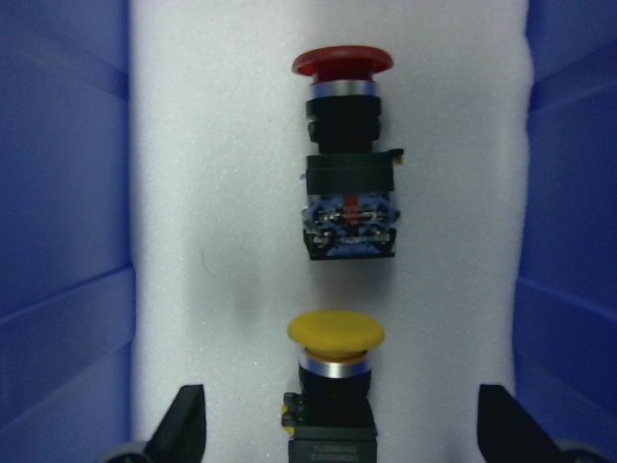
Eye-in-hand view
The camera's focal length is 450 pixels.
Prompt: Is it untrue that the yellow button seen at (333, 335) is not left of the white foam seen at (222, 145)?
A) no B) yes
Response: A

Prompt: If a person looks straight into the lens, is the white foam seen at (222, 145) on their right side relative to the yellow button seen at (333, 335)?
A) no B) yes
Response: B

